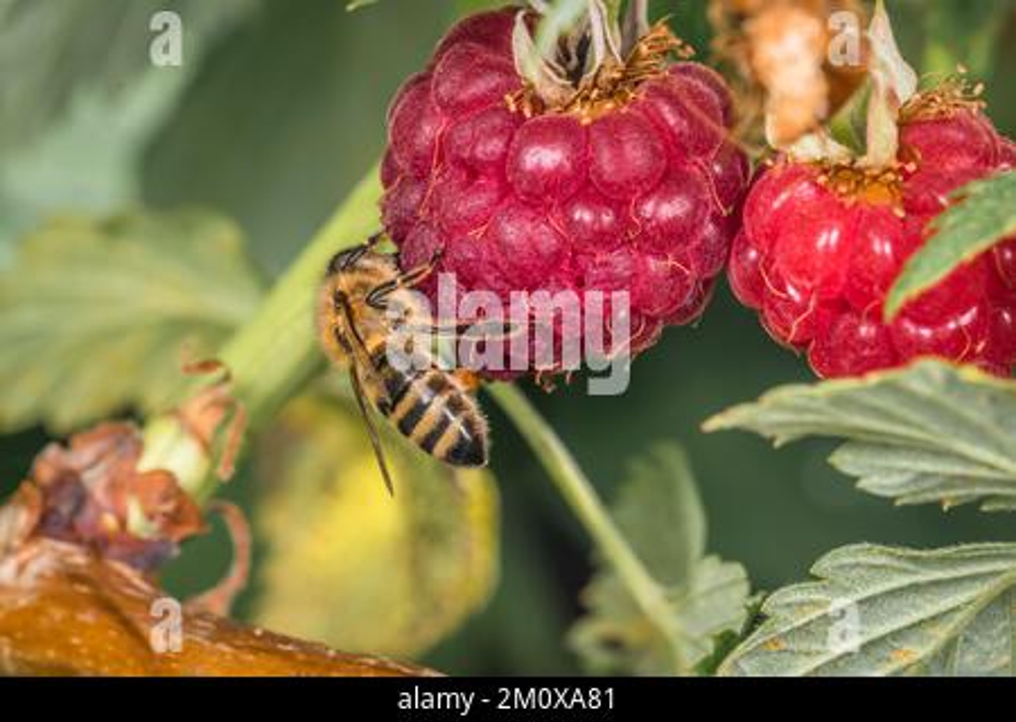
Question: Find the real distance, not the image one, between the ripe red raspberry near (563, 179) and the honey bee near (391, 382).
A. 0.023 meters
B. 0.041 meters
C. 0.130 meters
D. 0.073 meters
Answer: A.

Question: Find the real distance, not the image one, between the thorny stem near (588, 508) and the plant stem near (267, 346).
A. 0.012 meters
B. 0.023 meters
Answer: B.

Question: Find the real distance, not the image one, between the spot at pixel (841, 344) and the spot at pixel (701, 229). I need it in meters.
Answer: 0.009 meters.

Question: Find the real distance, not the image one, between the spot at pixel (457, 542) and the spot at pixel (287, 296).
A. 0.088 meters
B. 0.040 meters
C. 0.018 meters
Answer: B.

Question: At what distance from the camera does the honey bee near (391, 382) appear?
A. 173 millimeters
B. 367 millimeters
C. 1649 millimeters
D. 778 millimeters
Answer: A.

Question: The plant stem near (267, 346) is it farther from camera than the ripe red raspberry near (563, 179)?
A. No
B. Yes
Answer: B.

